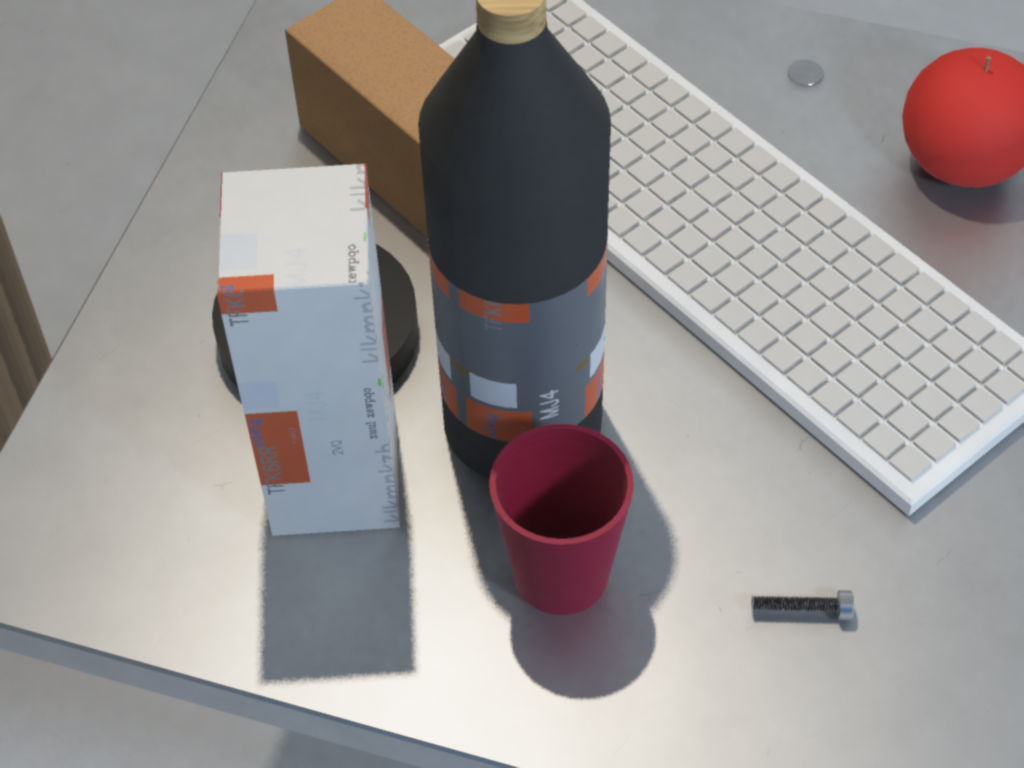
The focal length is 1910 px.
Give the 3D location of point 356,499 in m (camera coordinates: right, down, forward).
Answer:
(-0.081, 0.060, 0.989)

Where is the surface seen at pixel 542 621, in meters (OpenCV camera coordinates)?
(0.016, 0.122, 0.979)

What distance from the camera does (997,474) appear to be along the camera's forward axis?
1027 mm

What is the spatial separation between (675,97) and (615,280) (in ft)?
0.455

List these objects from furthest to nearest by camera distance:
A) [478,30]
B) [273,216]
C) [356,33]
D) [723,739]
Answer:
[356,33] > [723,739] > [273,216] > [478,30]

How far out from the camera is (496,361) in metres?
0.943

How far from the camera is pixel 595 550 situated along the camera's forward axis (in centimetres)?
92.1

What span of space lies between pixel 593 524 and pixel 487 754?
13.3cm

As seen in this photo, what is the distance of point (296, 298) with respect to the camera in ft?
2.805

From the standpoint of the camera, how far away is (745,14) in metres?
1.243

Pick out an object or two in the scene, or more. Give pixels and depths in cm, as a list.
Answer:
- cup (561, 503): 98.7 cm
- bottle (516, 233): 86.3 cm

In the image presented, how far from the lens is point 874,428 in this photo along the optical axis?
3.377 feet

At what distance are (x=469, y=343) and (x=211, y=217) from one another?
273 millimetres

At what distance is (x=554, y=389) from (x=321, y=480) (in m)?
0.128

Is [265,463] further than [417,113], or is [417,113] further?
[417,113]

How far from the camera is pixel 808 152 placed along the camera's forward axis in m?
1.170

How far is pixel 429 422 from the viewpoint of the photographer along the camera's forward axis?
1.055 metres
